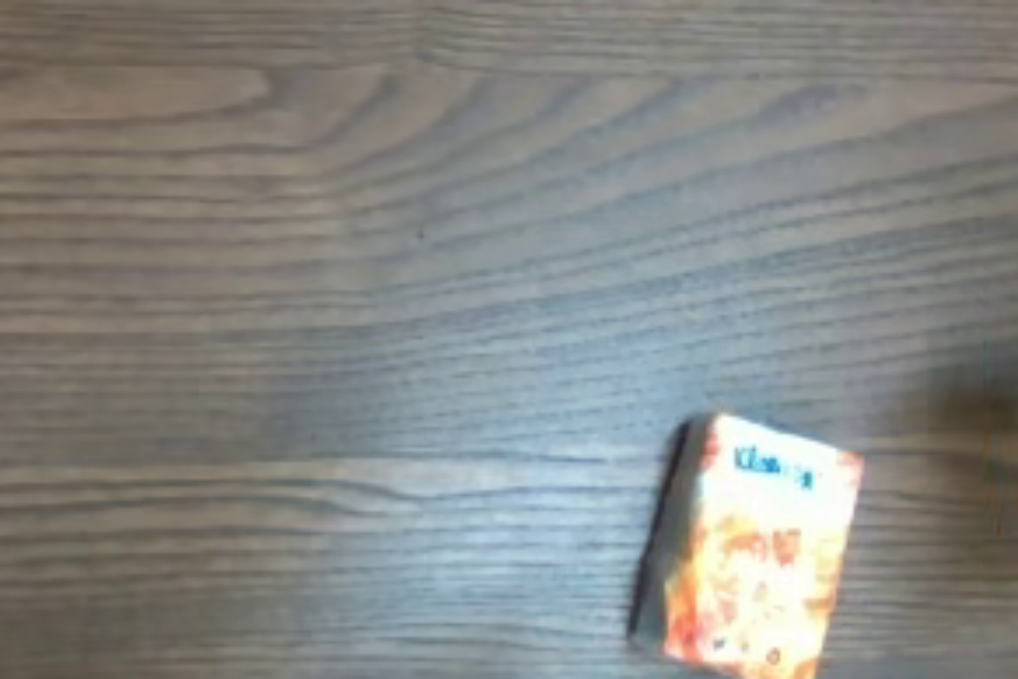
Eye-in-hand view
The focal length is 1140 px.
Query: Give me the depth of the orange box.
Result: Close to 13.2 in.
Query: Set the gripper width for the orange box: how wide is it?
Result: The orange box: about 2.2 in.
